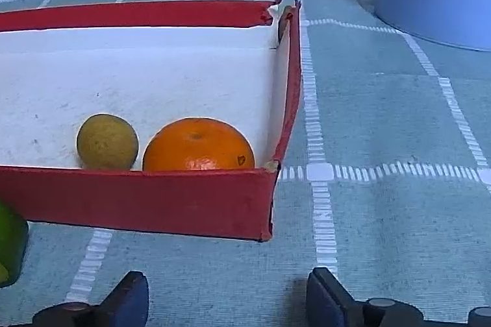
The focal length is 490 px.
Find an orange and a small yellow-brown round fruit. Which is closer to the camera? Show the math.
Orange: at (188, 143), depth ~ 18.8 cm
Small yellow-brown round fruit: at (105, 143), depth ~ 20.9 cm
Compare the depths: 18.8 < 20.9
Closer to the camera: orange
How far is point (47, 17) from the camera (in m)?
0.339
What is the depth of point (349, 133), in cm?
25.4
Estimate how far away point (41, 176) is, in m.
0.178
